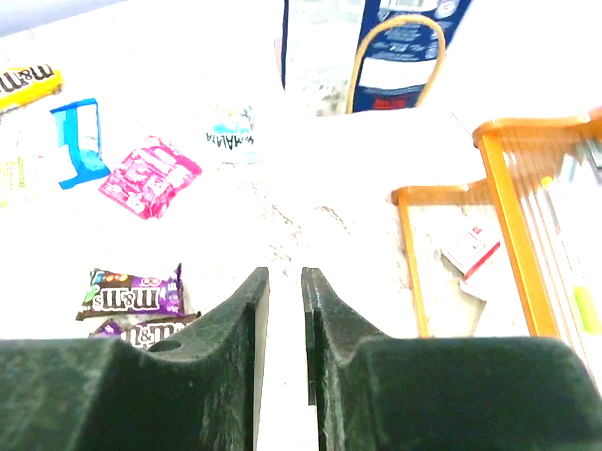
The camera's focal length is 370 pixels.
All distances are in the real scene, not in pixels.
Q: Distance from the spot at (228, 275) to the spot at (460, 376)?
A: 16.8in.
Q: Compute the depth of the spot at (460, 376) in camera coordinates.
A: 1.3in.
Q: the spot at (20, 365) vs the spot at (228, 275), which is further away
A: The spot at (228, 275).
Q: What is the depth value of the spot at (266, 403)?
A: 15.6in.
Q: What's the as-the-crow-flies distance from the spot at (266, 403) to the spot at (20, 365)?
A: 15.9in.
